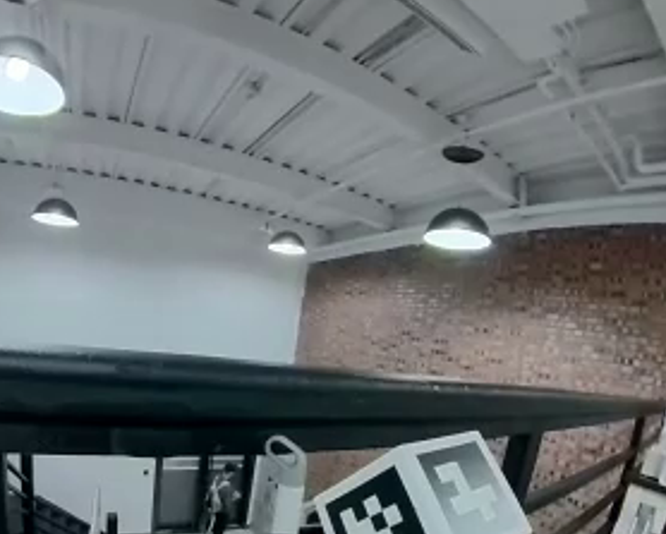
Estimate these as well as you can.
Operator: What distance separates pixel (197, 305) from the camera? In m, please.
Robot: About 5.326 metres from the camera.
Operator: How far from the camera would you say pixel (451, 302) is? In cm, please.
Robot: 437.6 centimetres or so.
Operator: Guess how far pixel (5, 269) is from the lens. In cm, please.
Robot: Approximately 363.7 centimetres.
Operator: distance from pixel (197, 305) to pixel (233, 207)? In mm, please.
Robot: I'd say 1712 millimetres.
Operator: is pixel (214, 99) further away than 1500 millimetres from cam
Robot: yes
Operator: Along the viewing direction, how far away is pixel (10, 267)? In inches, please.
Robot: Estimated at 145.0 inches.
